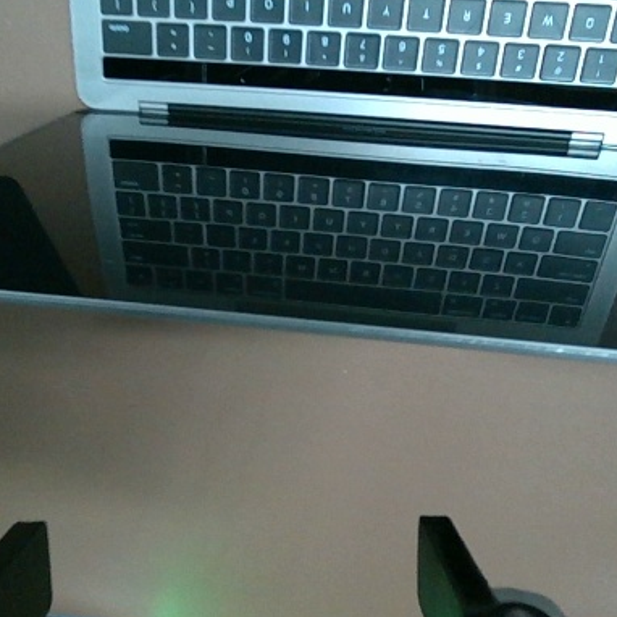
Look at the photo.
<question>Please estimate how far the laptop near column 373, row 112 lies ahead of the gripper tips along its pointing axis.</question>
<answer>Approximately 16.4 centimetres.</answer>
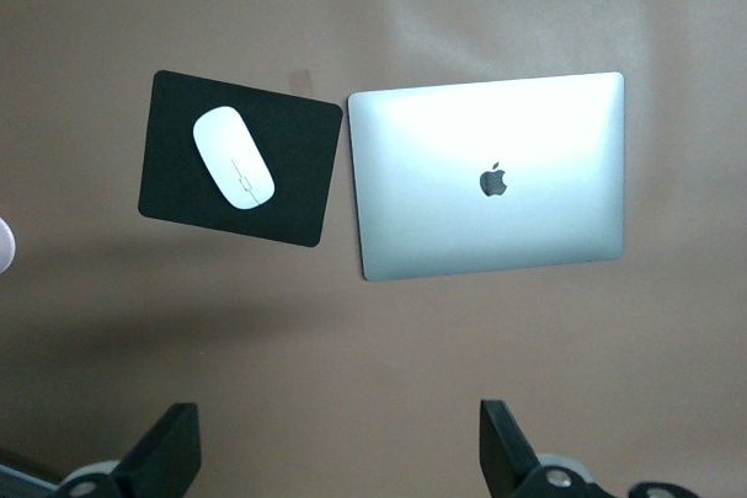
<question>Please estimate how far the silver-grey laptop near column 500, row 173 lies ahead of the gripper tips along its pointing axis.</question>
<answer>Approximately 37.8 centimetres.</answer>
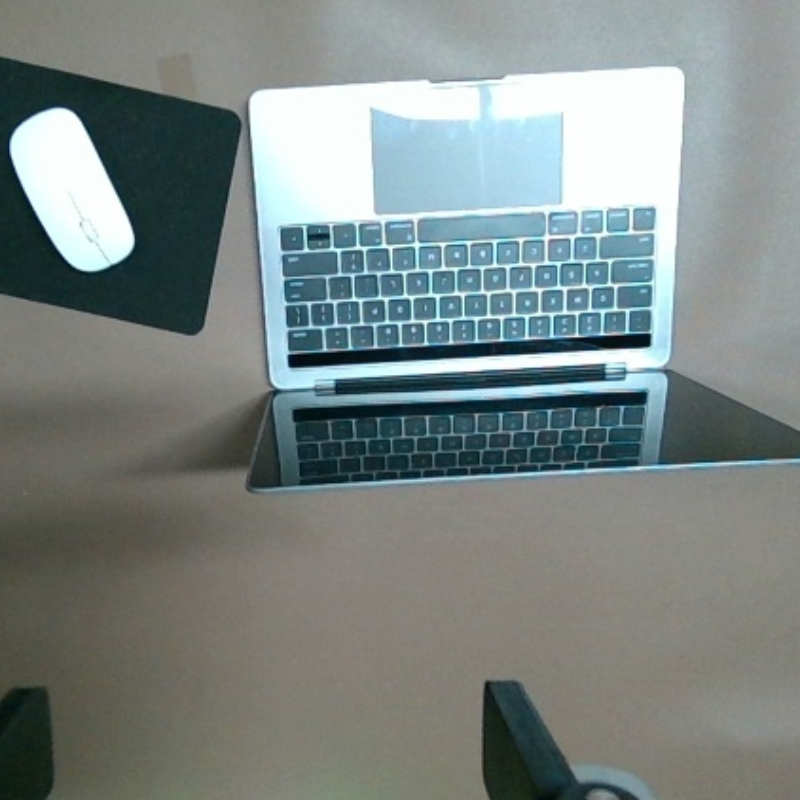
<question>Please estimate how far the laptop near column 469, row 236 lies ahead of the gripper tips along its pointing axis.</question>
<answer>Approximately 38.1 centimetres.</answer>
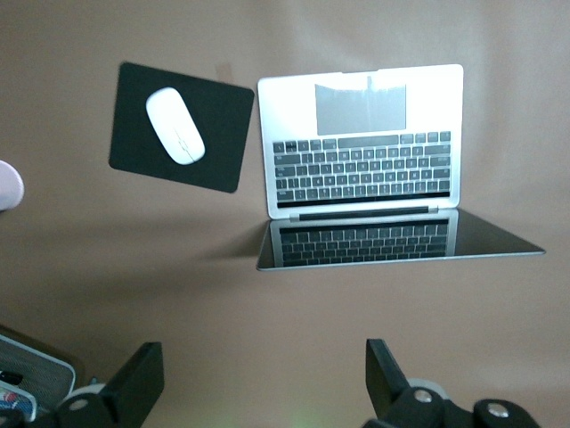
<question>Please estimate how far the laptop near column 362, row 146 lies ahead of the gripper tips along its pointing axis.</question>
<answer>Approximately 37.6 centimetres.</answer>
